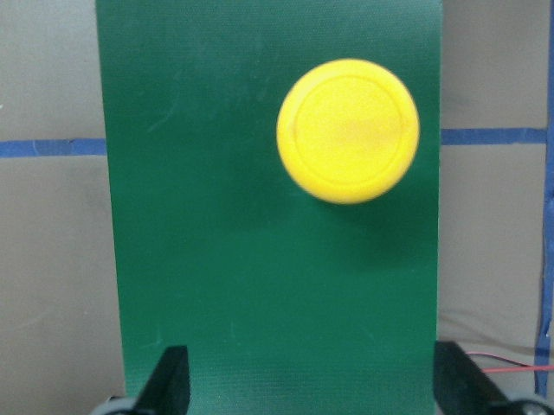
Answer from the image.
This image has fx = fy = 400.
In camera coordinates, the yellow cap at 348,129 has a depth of 14 cm.
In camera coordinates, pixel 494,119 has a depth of 25 cm.
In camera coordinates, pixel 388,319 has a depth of 19 cm.
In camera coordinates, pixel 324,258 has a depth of 19 cm.
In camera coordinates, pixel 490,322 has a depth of 26 cm.
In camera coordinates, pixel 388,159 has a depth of 14 cm.
